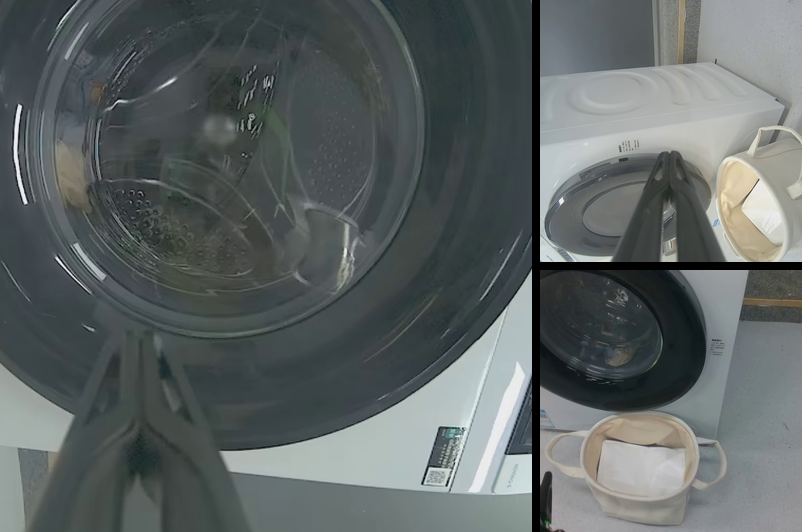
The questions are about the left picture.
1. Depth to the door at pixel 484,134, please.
410 mm
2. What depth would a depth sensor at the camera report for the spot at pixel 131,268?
459 mm
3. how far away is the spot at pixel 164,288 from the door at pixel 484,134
272 mm
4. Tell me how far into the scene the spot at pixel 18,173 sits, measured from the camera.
405 mm
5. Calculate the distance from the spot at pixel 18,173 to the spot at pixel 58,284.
99 mm
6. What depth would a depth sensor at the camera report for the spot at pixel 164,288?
461 mm
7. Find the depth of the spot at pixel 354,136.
432 mm
